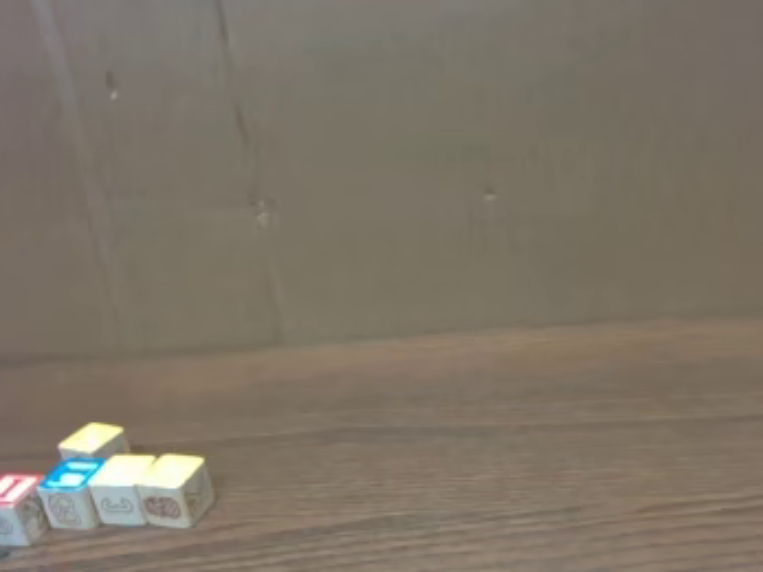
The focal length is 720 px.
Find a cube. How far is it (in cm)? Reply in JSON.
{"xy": [7, 511], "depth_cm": 40.6}
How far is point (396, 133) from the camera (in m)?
0.567
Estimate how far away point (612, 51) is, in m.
0.536
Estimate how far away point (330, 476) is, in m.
0.452
